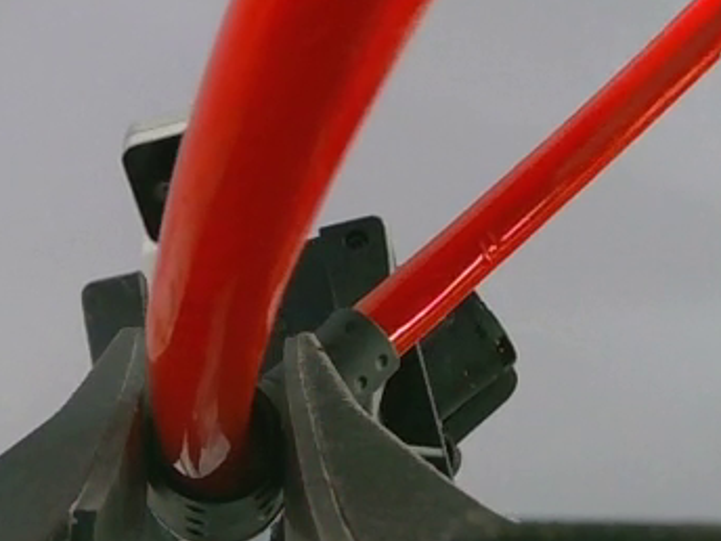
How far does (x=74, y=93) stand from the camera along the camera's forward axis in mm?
903

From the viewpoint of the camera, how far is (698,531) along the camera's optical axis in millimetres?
37

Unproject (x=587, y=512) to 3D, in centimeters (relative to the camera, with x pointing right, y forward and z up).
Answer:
(20.4, 87.4, -22.2)

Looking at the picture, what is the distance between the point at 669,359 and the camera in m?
0.876

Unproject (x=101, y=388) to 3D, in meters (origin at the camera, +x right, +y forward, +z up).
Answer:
(-0.033, 0.112, -0.015)

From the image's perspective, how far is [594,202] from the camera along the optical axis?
880 millimetres

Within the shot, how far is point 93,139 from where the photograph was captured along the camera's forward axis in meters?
0.902

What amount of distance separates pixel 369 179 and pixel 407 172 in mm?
37

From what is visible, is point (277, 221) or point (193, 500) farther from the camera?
point (193, 500)

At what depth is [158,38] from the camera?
2.953 feet

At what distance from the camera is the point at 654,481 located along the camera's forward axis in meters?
0.874

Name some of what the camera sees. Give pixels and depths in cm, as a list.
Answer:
- black collar (216,487): 12.1 cm

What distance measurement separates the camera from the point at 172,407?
0.346ft

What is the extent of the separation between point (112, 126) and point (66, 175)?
0.070m

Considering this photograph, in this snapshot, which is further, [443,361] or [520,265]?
[520,265]

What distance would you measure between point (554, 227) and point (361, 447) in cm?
80.5

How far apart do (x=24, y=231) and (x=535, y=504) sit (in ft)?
1.874

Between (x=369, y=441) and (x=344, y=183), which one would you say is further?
(x=344, y=183)
